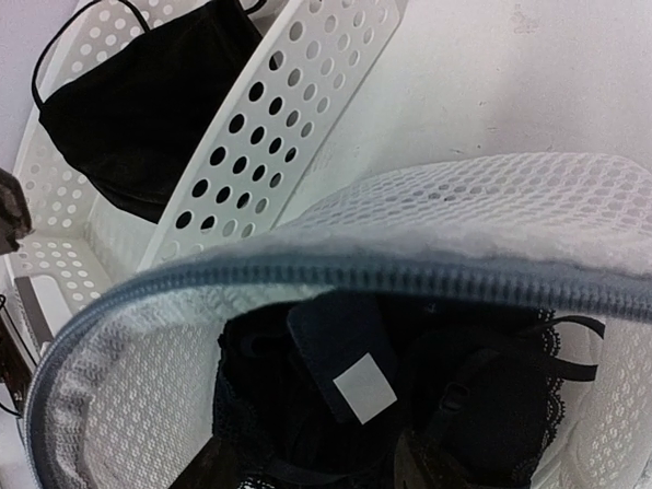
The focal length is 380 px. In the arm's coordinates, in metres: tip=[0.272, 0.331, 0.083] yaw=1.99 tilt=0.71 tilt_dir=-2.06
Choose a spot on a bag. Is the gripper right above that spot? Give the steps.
Bag: pixel (129, 123)
Going straight down, the gripper lands at: (401, 383)
Offset right in the picture ≈ -0.135 m
Offset up in the picture ≈ 0.141 m
Picture right, in the arm's axes = (cos(yaw), sin(yaw)) = (cos(1.99), sin(1.99)) = (-0.407, 0.913)
Picture up, in the arm's axes = (-sin(yaw), cos(yaw)) = (-0.913, -0.407)
Move = offset right × picture right + offset up × picture up = -0.135 × (-0.407, 0.913) + 0.141 × (-0.913, -0.407) = (-0.074, -0.181) m
Target = tip + move = (0.272, 0.331) + (-0.074, -0.181) = (0.198, 0.150) m
Length of the move = √((-0.074)² + (-0.181)²) = 0.196 m
Lined up (within 0.02 m)? 0.196 ≥ 0.02, so no
